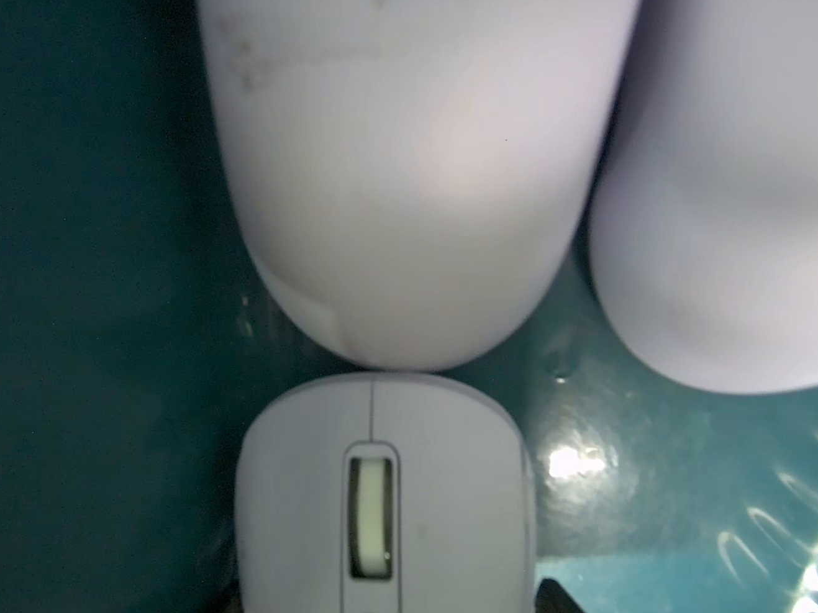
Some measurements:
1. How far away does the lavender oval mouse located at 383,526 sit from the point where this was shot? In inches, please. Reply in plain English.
The distance between the lens and the lavender oval mouse located at 383,526 is 3.0 inches.
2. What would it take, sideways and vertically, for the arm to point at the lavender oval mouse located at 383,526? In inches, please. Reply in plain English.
The in-plane displacement between the gripper axis and the lavender oval mouse located at 383,526 amounts to 0.1 inches to the left and 1.1 inches up.
